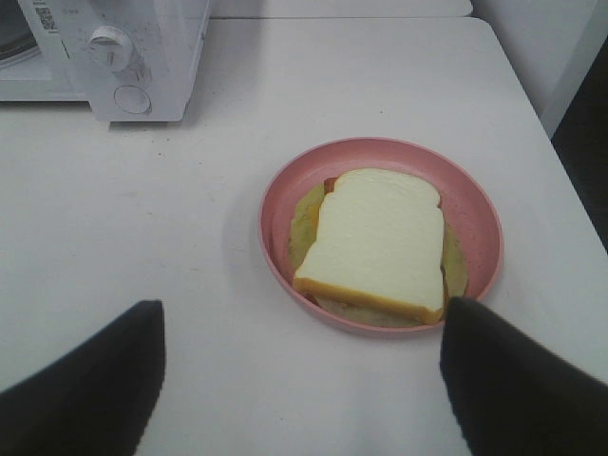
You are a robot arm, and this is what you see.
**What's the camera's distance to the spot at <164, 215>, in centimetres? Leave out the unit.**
46

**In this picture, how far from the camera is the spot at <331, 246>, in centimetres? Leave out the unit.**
37

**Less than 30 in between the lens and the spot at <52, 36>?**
yes

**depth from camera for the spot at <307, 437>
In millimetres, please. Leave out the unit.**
331

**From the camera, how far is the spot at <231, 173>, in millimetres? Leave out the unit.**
493

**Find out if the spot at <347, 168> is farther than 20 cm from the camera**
yes

